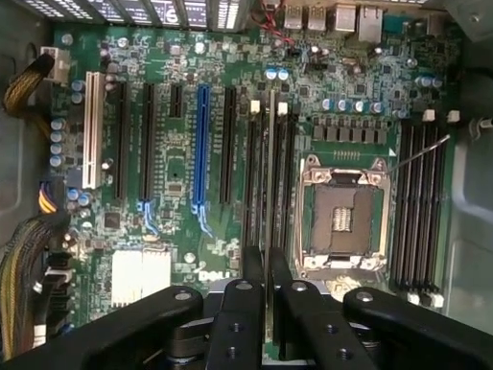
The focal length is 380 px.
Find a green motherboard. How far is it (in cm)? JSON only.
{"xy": [274, 106], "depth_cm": 29.3}
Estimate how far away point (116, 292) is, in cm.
29.0
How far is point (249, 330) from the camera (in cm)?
8.4
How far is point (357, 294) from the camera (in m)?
0.103
